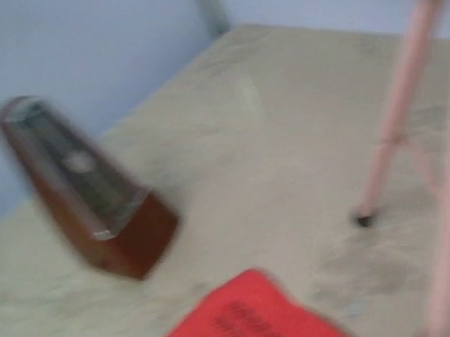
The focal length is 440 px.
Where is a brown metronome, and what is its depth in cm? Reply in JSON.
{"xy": [111, 218], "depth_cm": 44.3}
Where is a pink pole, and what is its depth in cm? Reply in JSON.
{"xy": [416, 38], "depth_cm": 21.1}
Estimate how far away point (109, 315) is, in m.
0.46
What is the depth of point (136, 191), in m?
0.47
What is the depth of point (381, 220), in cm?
43.9
